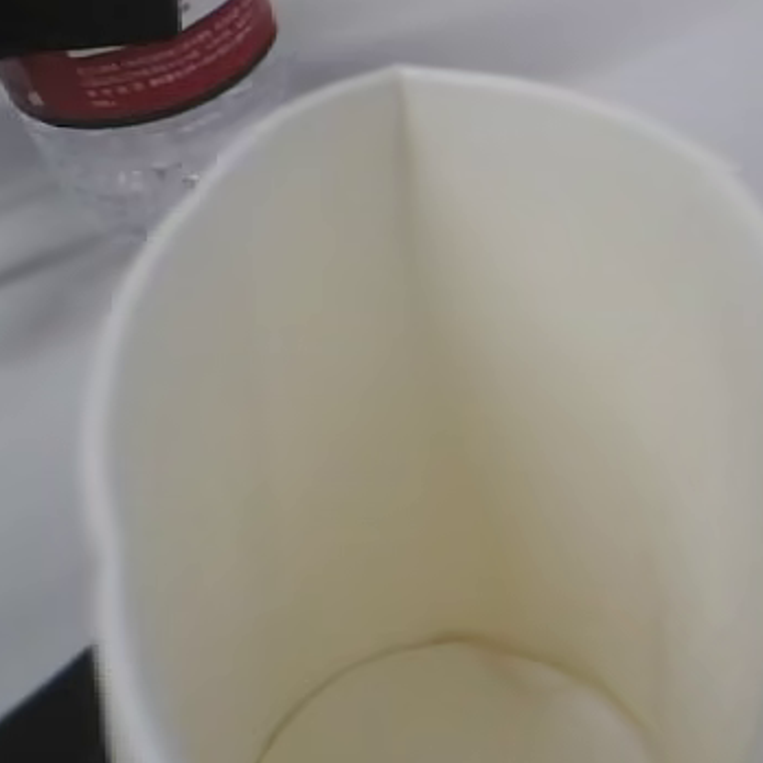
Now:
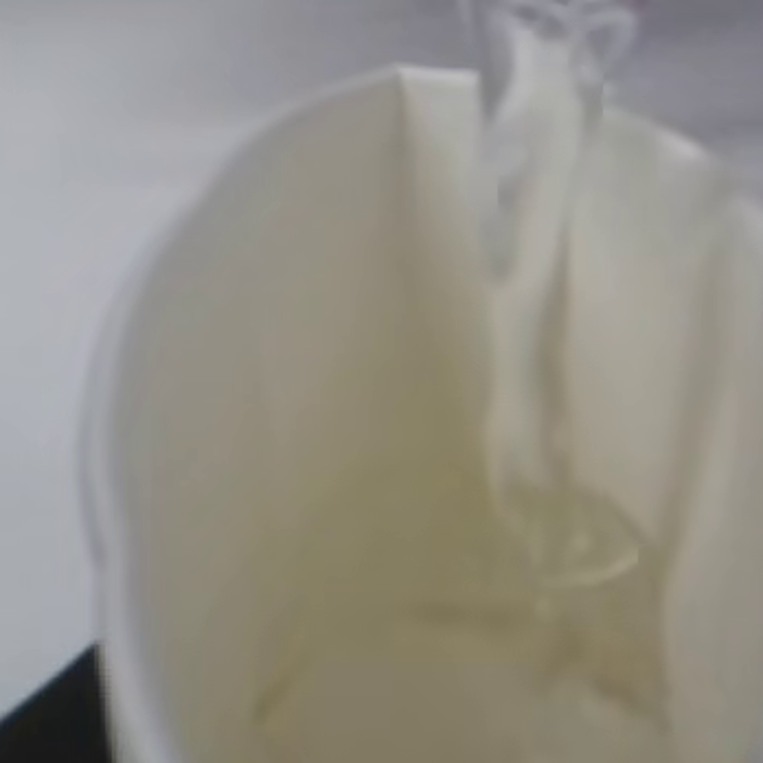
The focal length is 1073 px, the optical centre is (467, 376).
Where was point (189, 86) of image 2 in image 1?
out of view
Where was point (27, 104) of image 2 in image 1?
out of view
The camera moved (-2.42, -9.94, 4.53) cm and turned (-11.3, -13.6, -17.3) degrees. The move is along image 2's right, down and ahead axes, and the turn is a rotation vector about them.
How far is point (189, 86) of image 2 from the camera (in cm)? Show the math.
Match in image 1: out of view, so can't triangulate
Depth by eye ≈ 32.4 cm
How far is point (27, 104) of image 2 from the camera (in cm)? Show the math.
Match in image 1: out of view, so can't triangulate
Depth by eye ≈ 32.9 cm
